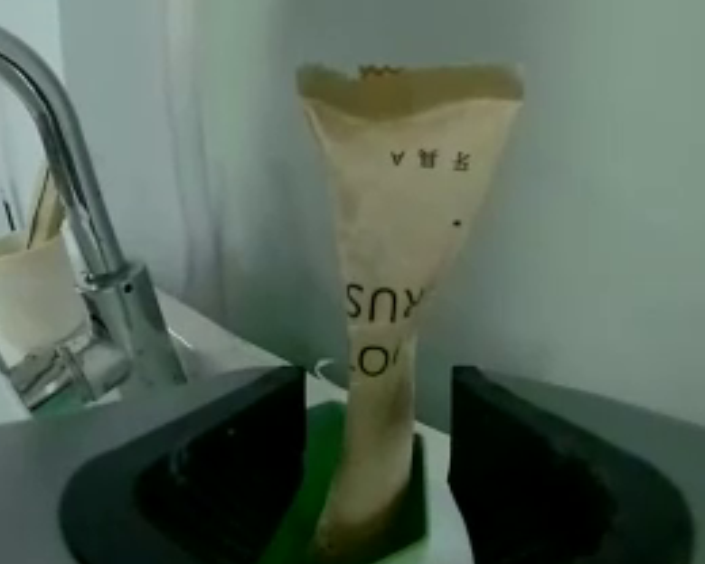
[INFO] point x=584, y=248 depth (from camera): 0.242m
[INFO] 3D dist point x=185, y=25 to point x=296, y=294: 0.349m
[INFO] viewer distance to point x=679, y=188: 0.190m
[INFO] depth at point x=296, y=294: 0.456m
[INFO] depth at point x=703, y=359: 0.222m
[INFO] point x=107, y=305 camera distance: 0.222m
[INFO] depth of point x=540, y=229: 0.255m
